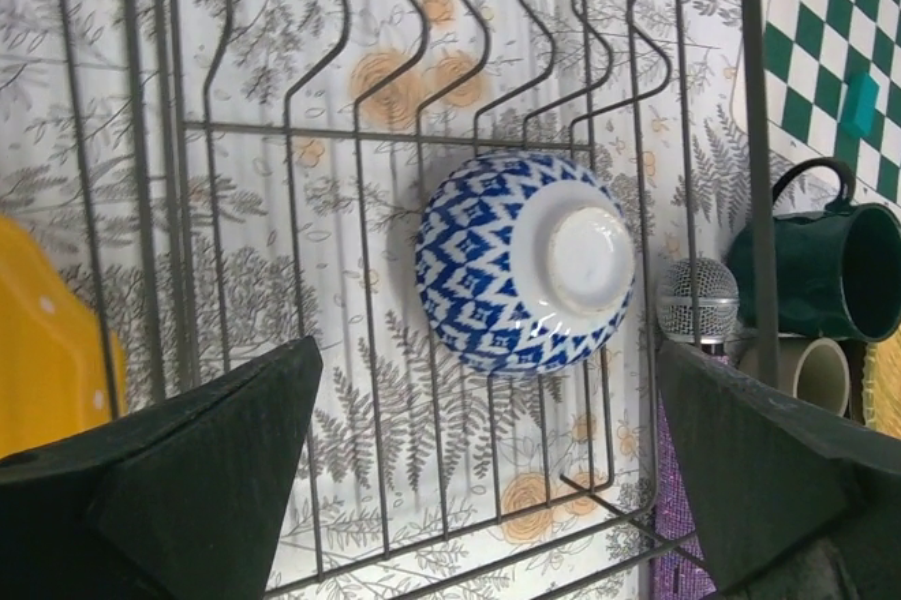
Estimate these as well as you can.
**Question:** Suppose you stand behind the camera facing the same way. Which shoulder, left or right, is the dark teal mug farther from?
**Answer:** Left

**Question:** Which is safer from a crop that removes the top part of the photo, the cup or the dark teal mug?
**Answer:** The cup

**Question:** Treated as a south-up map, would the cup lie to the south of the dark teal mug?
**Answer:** No

